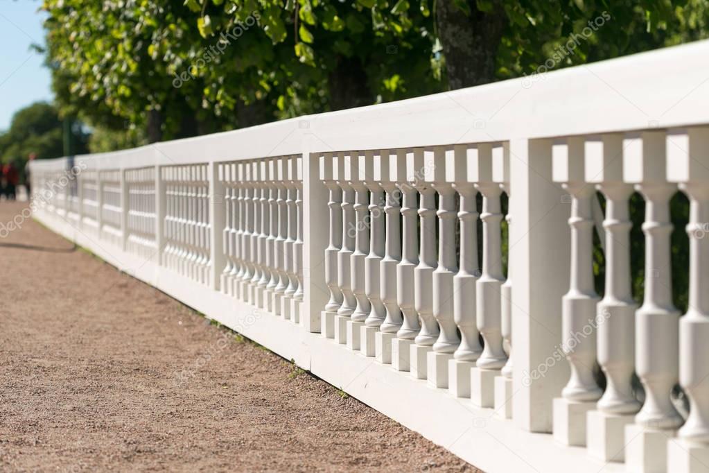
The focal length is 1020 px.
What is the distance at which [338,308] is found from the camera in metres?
5.94

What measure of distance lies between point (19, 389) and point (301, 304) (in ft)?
5.81

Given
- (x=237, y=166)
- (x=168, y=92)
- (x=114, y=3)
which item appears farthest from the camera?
(x=168, y=92)

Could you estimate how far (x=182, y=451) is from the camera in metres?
4.53

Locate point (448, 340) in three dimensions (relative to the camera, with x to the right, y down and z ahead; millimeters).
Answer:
(421, 470, 4602)

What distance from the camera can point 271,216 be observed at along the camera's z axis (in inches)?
290

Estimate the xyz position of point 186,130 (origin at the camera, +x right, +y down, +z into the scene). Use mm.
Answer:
(-3546, -2234, 21594)

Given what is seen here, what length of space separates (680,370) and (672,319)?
169mm

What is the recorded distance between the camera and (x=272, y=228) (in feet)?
24.2

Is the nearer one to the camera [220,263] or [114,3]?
[220,263]

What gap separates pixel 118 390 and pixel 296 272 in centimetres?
140

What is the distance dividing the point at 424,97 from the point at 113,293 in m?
8.05

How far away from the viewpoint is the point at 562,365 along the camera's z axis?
12.0 ft

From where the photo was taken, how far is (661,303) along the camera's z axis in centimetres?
301

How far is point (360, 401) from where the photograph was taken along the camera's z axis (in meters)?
5.52

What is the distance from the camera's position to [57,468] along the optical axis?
420 centimetres

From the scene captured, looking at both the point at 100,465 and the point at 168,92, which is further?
the point at 168,92

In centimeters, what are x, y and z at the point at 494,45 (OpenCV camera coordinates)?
(135, -184, 983)

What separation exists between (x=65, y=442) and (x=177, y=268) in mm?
6211

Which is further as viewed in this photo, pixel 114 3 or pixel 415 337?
pixel 114 3

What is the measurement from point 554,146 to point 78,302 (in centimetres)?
818

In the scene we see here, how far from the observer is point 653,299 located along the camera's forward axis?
3.02 metres

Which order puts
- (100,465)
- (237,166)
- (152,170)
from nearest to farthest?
(100,465), (237,166), (152,170)
